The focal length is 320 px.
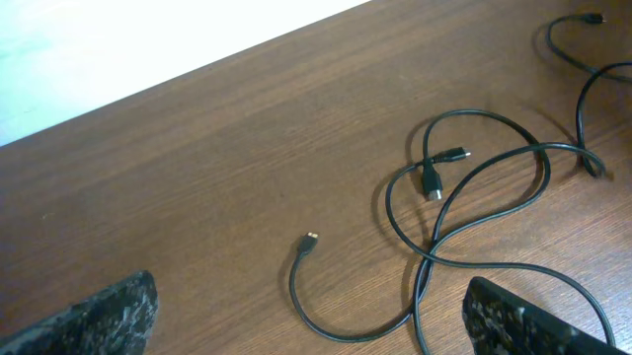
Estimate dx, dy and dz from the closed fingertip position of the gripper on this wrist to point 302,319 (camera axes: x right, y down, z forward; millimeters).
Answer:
(-14, 112, 234)

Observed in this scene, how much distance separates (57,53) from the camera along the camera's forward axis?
1.435ft

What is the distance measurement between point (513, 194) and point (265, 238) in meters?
0.296

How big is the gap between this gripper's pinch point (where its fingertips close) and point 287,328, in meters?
0.262

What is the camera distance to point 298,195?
1.321 feet

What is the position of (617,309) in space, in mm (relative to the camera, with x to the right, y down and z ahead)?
(289, 126, 306)

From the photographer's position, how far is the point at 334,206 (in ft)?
1.282

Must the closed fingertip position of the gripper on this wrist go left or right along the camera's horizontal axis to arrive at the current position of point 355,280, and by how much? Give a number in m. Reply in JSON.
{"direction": "right", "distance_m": 0.043}

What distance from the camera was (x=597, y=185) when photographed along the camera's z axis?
1.211 feet

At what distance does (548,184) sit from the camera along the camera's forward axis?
376 millimetres

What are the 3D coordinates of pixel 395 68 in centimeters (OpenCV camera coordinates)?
(12.2, -17.2, 49.8)

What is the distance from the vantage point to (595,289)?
316 millimetres

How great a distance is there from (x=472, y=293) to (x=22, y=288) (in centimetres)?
49.7

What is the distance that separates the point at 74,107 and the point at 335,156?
425 mm

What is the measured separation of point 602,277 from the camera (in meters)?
0.321

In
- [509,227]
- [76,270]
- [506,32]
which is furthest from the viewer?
[506,32]

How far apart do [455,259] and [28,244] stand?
52.4cm

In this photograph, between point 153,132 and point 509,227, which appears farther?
point 153,132

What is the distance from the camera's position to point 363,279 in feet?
1.128

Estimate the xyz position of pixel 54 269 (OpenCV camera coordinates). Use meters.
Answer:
(-0.319, 0.111, 0.386)

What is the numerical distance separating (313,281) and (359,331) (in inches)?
2.71

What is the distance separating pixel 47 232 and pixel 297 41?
463 mm

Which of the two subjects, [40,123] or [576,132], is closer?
[576,132]

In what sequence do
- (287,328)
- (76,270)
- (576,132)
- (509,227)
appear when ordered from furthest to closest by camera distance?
1. (576,132)
2. (76,270)
3. (509,227)
4. (287,328)

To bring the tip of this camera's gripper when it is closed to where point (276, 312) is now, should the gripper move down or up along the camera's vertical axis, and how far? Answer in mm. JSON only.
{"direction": "down", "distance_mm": 107}

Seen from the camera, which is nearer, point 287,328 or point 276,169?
point 287,328

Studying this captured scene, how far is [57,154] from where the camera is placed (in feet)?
1.573
